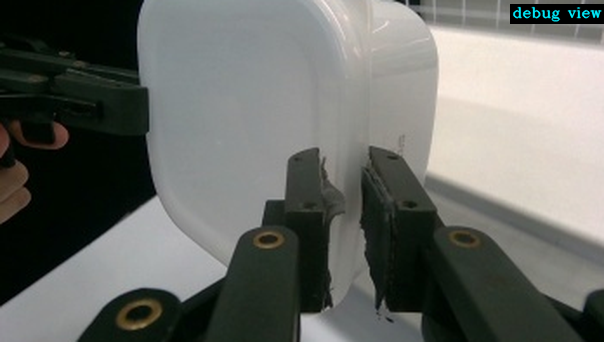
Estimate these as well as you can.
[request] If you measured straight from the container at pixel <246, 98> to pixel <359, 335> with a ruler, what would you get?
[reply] 26.9 cm
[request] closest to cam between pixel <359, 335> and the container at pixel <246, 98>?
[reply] The container at pixel <246, 98>
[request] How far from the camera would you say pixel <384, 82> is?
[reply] 13.1 cm
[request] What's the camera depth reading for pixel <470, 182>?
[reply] 17.6 cm
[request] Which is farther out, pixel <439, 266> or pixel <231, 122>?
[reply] Pixel <231, 122>
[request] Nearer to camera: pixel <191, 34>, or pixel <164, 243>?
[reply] Pixel <191, 34>
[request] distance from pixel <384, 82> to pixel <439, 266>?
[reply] 8.1 cm
